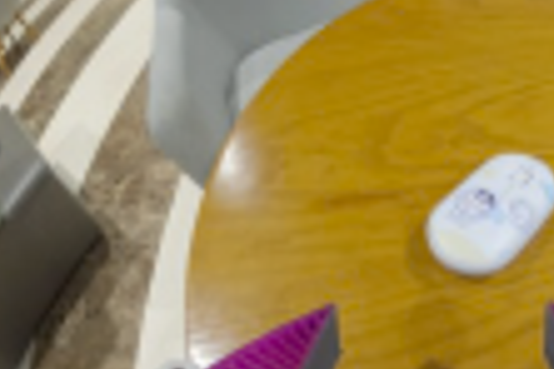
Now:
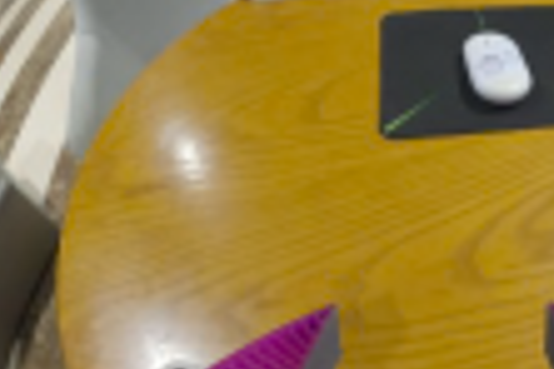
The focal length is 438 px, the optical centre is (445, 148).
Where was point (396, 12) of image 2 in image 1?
out of view
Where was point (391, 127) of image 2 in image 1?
out of view
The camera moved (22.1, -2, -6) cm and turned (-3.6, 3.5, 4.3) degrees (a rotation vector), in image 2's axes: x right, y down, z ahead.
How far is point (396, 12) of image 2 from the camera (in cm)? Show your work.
Match in image 1: out of view, so can't triangulate
Estimated depth ≈ 52.6 cm
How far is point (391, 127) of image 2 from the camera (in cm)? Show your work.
Match in image 1: out of view, so can't triangulate
Estimated depth ≈ 41.1 cm
